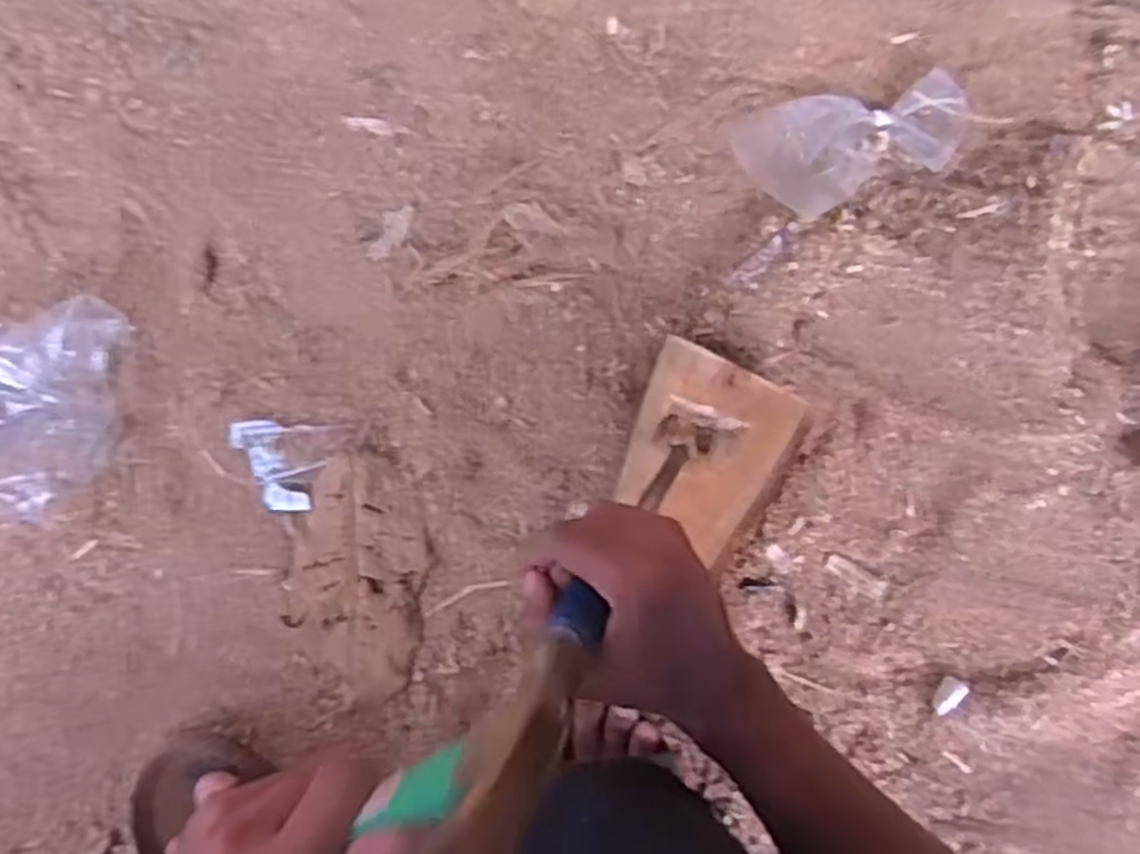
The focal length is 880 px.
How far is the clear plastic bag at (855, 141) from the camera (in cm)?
63.9
